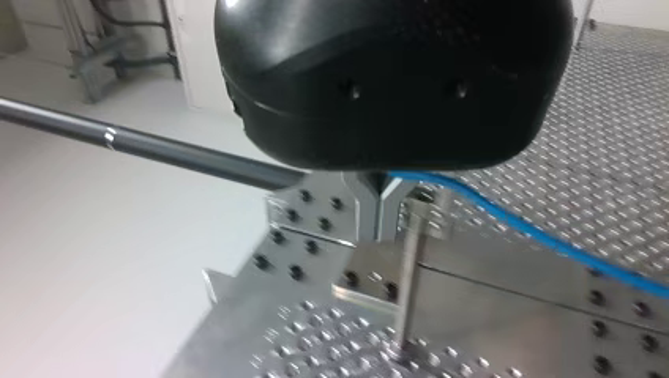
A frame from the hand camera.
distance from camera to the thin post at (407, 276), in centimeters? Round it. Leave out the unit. 27
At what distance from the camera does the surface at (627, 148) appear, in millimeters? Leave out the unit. 522
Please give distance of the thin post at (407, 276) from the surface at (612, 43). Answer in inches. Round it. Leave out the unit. 28
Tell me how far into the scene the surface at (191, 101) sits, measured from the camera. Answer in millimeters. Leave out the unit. 1931
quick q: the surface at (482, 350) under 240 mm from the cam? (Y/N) N
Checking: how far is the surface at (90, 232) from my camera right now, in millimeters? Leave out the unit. 1467
